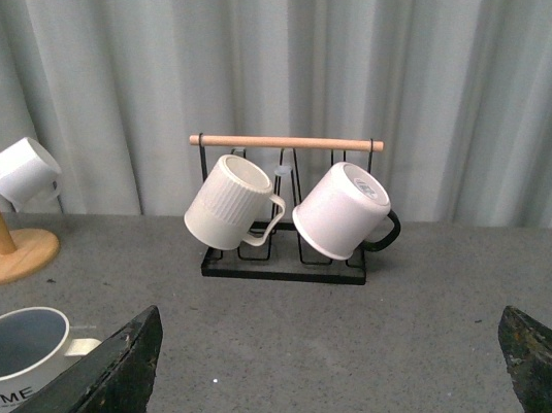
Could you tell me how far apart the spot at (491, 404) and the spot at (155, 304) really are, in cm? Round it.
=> 39cm.
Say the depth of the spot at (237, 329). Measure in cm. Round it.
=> 48cm.
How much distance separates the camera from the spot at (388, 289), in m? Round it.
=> 0.53m.
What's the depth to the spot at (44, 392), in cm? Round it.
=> 7cm.
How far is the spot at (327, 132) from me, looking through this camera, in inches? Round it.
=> 27in.
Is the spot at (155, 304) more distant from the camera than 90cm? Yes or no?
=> No.
